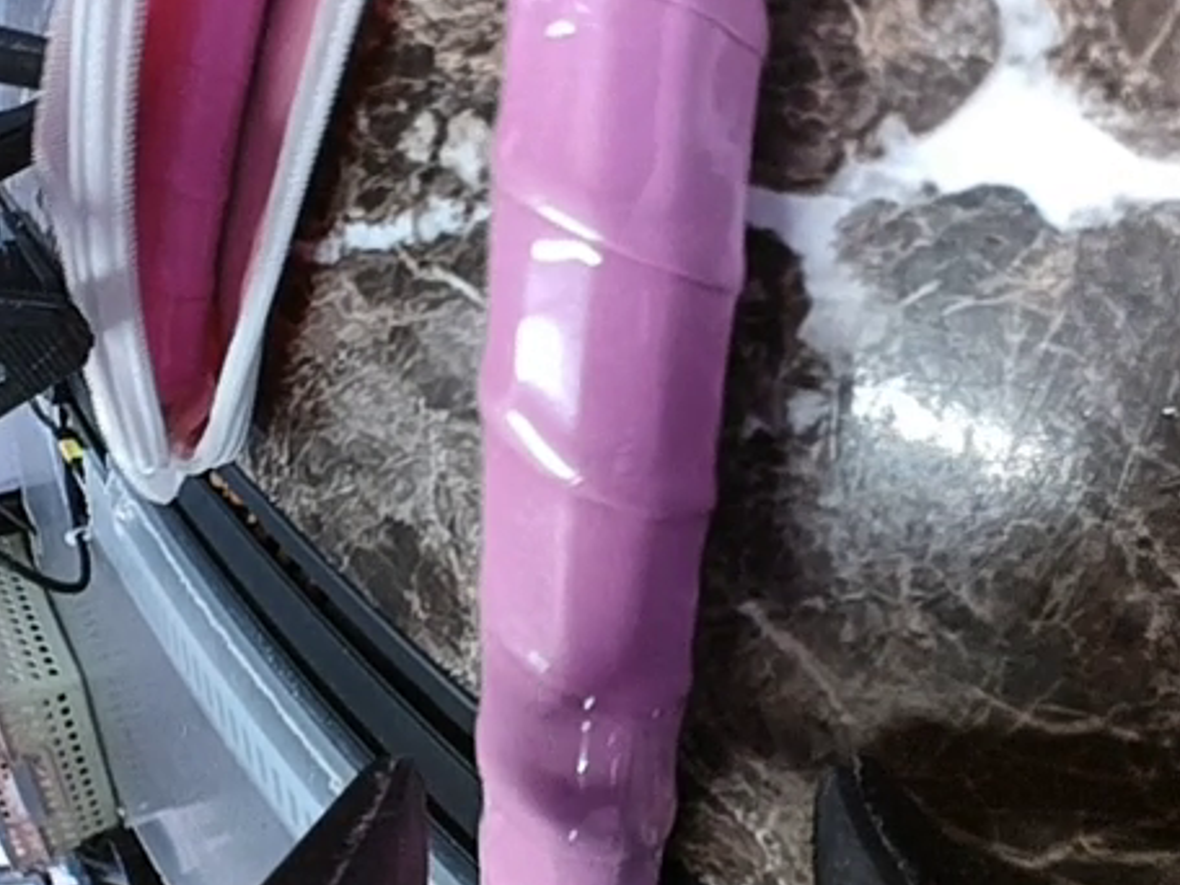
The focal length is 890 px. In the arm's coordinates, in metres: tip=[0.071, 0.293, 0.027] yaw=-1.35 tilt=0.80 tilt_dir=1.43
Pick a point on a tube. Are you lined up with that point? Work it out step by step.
Tube: at (637, 24)
Where the gripper would land, going straight down: (649, 783)
Error right in the picture ≈ 0.003 m
Error up in the picture ≈ 0.083 m
Picture right, in the arm's axes = (cos(yaw), sin(yaw)) = (cos(-1.35), sin(-1.35)) = (0.219, -0.976)
Picture up, in the arm's axes = (-sin(yaw), cos(yaw)) = (0.976, 0.219)
Move = error right × picture right + error up × picture up = 0.003 × (0.219, -0.976) + 0.083 × (0.976, 0.219) = (0.082, 0.015) m
Target = tip + move = (0.071, 0.293) + (0.082, 0.015) = (0.153, 0.308) m
Distance to move = √(0.082² + 0.015²) = 0.083 m
Lined up (within 0.02 m)? 0.083 ≥ 0.02, so no
